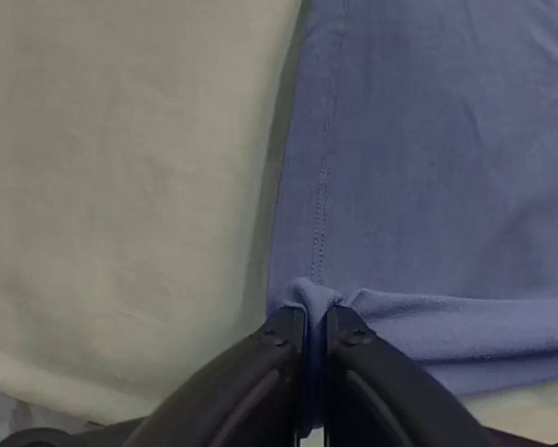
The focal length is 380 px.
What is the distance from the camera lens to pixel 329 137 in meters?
0.168

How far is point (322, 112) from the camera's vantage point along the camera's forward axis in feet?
0.560

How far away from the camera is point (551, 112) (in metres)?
0.174

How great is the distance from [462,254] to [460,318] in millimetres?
29

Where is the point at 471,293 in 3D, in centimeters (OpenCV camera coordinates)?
(8.5, 3.4, 15.6)

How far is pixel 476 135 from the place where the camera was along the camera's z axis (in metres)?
0.169

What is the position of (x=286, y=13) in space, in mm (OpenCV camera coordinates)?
(2, -111, 181)

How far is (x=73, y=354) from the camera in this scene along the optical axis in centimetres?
14.6

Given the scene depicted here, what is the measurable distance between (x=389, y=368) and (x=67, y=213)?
144 millimetres

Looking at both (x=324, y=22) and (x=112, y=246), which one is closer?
(x=112, y=246)

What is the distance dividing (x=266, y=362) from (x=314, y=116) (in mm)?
119

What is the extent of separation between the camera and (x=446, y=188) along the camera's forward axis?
0.544 ft

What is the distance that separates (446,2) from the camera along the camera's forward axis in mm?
184

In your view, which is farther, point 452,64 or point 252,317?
point 452,64

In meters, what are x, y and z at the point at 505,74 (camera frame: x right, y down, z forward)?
(0.127, -0.080, 0.175)

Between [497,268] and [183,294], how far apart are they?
0.140 m

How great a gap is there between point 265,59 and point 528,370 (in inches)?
7.80

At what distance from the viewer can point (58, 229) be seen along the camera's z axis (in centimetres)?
15.4

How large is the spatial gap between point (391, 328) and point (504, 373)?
62 millimetres

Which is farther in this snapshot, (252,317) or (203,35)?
(203,35)

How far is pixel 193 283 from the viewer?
0.152 m
